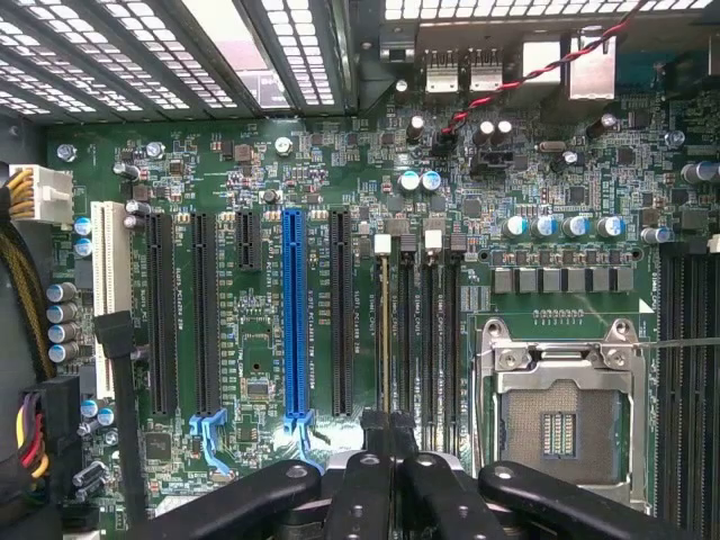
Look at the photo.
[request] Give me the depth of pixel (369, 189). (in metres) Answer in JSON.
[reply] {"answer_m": 0.20}
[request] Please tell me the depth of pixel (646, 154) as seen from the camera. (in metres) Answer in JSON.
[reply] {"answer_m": 0.19}
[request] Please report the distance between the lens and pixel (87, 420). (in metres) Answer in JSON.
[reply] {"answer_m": 0.20}
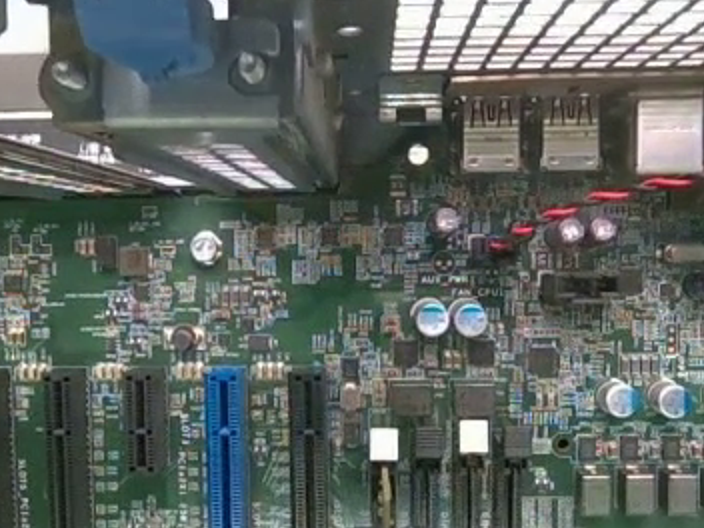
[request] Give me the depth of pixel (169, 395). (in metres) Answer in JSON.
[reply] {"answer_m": 0.20}
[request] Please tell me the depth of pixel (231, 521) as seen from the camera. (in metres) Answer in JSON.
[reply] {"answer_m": 0.19}
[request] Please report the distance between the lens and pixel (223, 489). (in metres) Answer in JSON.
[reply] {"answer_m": 0.19}
